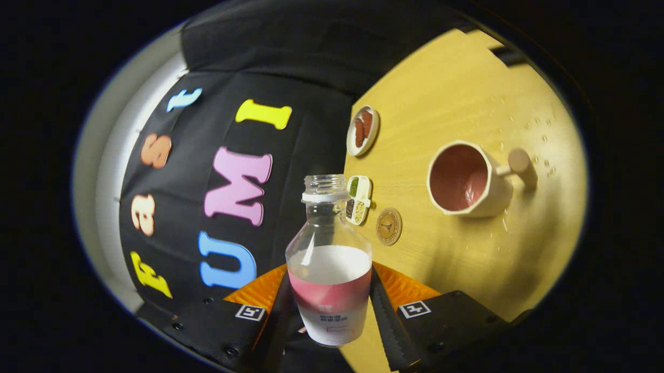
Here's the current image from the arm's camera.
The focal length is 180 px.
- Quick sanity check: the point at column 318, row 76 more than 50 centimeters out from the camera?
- yes
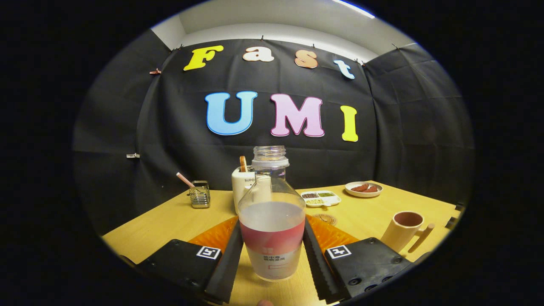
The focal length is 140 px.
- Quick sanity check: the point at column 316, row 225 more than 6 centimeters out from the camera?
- yes
